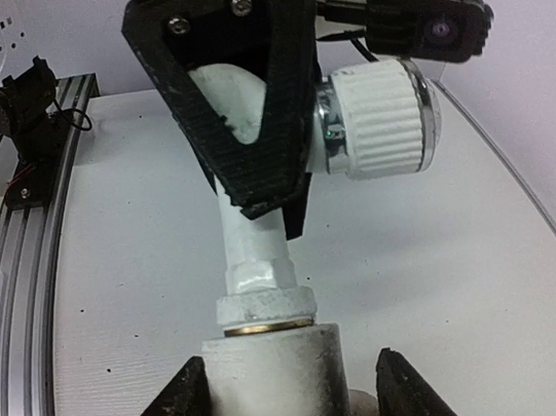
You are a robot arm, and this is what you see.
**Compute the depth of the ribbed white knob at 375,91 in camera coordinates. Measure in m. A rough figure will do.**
0.10 m

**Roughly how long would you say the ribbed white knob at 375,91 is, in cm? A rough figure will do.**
4 cm

